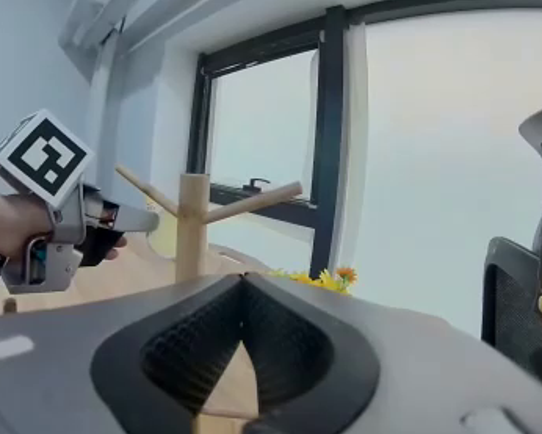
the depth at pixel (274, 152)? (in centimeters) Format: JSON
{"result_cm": 111.0}
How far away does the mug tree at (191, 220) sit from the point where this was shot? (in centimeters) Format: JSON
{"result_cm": 15.3}
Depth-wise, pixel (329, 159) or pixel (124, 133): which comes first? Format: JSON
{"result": "pixel (329, 159)"}
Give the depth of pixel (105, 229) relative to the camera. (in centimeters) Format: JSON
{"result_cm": 23.4}
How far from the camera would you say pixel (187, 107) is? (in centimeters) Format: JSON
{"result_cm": 125.9}
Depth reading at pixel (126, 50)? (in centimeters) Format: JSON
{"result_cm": 132.7}
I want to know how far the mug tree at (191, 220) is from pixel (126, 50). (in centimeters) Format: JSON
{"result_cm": 202.7}
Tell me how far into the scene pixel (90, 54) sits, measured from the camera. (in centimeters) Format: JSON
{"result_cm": 131.1}
